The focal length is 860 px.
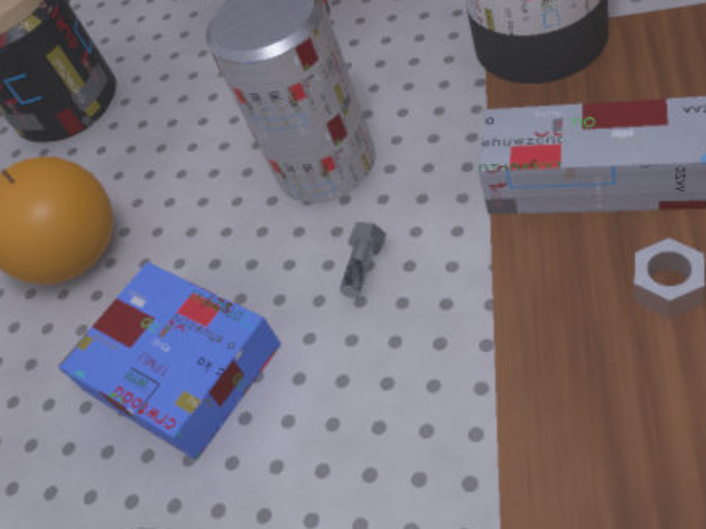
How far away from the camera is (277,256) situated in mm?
510

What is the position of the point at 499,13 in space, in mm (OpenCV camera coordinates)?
(87, -149, 499)

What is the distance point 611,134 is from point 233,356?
228 mm

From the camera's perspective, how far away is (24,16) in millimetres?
555

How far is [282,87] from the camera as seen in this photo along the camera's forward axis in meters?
0.45

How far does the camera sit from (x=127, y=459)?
45.7 centimetres

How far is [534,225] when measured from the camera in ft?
1.55

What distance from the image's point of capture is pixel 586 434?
39.6 centimetres

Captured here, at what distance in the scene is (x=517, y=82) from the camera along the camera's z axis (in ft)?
1.77

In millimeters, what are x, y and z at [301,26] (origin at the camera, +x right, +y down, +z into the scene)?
(-26, -122, 433)

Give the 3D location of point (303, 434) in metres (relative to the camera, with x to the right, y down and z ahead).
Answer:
(-0.025, 0.086, 0.437)

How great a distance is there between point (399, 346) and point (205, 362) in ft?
0.33

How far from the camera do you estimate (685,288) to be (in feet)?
1.33

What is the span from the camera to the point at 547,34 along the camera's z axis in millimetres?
502
